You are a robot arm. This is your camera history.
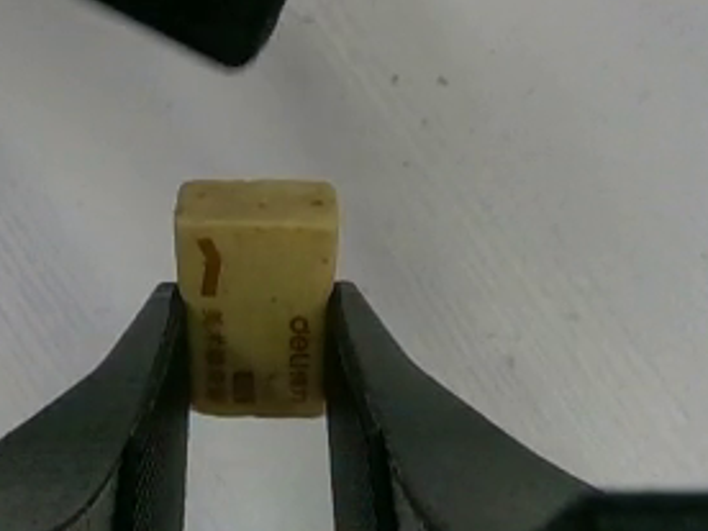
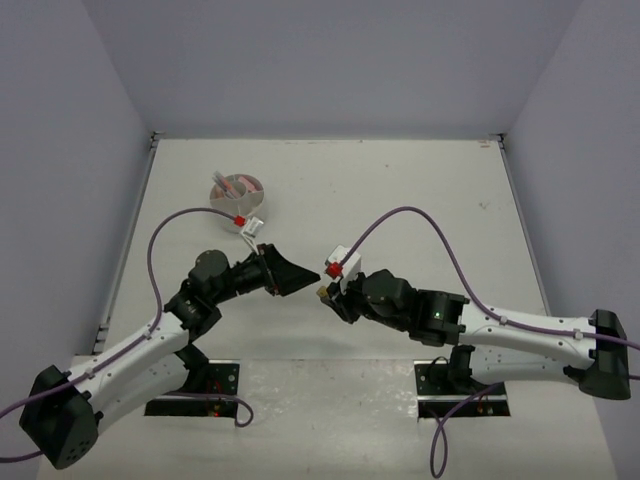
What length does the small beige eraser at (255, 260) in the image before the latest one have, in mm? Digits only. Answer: 33
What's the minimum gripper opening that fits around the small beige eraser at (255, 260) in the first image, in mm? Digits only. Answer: 19
